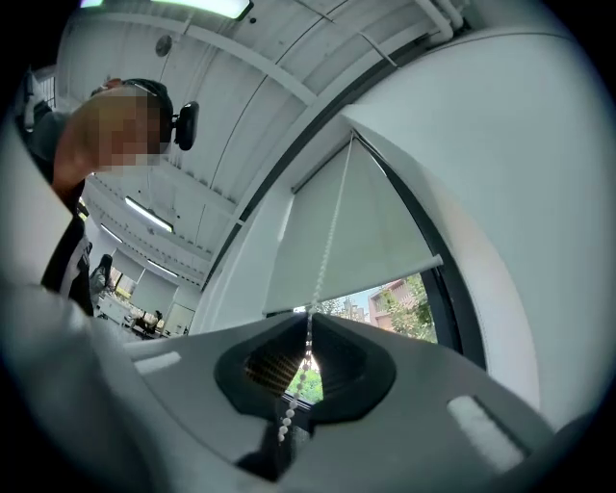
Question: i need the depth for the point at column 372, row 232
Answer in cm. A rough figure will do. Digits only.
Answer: 43

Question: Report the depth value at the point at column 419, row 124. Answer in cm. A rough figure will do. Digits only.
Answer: 15

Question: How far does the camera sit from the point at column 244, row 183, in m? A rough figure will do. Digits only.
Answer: 1.61

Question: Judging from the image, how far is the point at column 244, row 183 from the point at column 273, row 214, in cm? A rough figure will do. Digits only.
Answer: 96

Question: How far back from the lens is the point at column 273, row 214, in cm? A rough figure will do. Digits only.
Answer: 101

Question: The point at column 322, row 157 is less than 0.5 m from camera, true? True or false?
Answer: False

